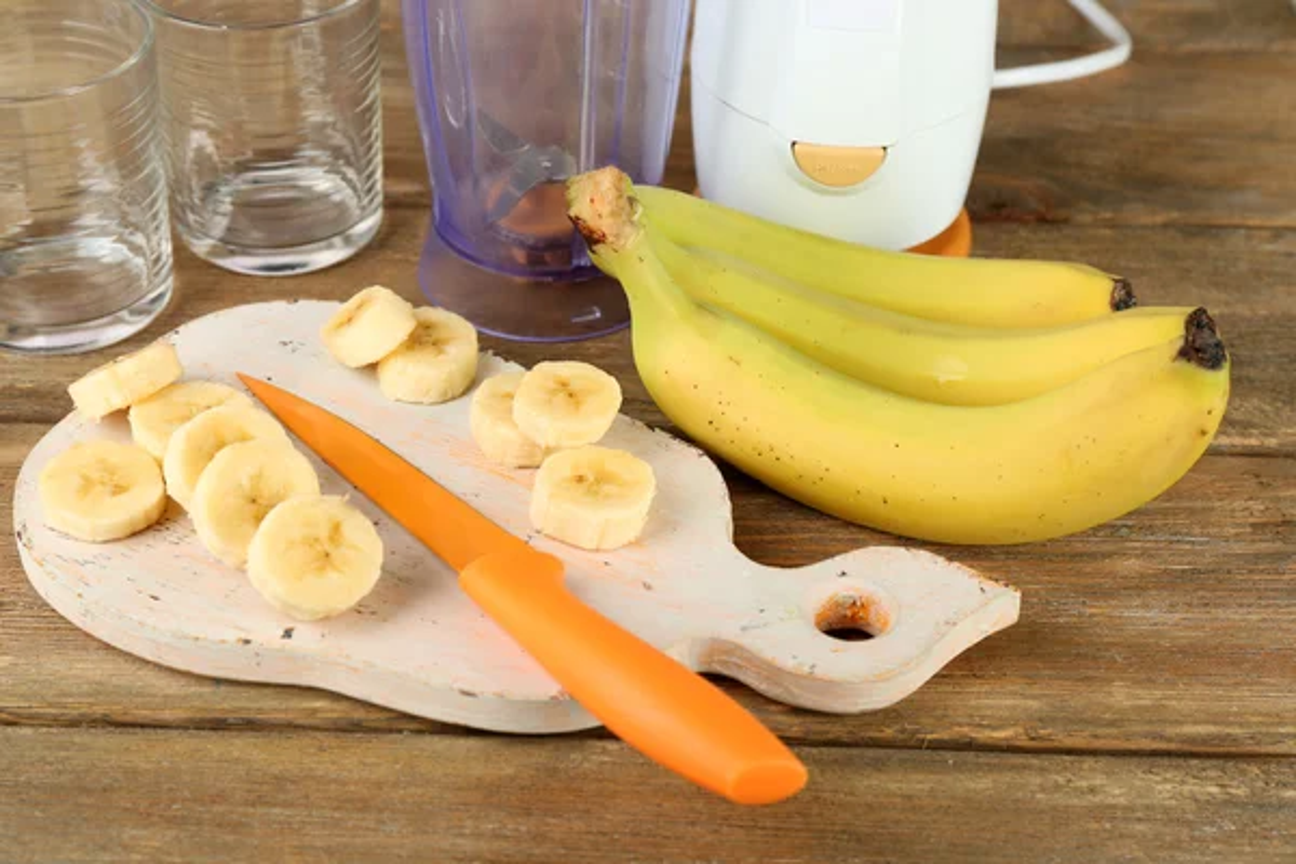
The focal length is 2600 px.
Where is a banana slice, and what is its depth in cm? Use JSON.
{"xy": [314, 558], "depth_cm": 67.2}
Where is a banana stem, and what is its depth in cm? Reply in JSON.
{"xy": [623, 238], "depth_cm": 74.3}
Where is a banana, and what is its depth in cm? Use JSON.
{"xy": [906, 435], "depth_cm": 71.6}
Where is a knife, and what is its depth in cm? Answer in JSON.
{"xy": [558, 621], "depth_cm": 65.6}
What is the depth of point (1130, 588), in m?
0.729
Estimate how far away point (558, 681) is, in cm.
65.8
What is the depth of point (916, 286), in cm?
77.3
